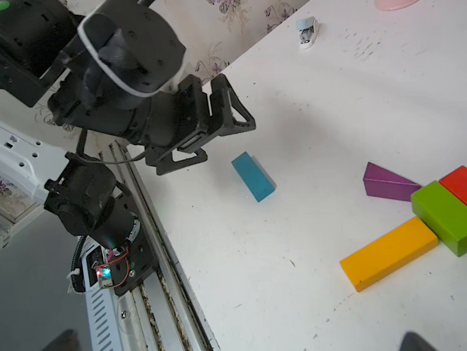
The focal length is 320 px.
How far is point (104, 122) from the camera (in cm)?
29.6
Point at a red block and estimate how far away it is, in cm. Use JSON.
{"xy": [464, 184], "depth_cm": 31.4}
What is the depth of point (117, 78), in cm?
24.3
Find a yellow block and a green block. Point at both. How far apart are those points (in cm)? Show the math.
Yellow block: pixel (411, 239), depth ~ 31.8 cm
Green block: pixel (442, 211), depth ~ 30.7 cm
Difference in the image plane ~ 3.6 cm
Depth difference = 31.8 - 30.7 = 1.1 cm
Straight-line distance = sqrt(difference in the image plane**2 + depth difference**2) = sqrt(3.6**2 + 1.1**2) = 3.8 cm
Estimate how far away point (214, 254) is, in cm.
42.5
